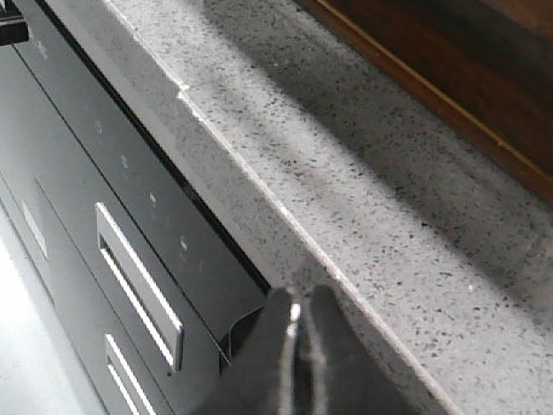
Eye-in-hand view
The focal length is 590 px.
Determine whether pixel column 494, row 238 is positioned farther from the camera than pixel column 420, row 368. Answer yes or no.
Yes
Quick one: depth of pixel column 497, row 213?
11.3 inches
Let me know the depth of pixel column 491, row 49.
11.3 inches
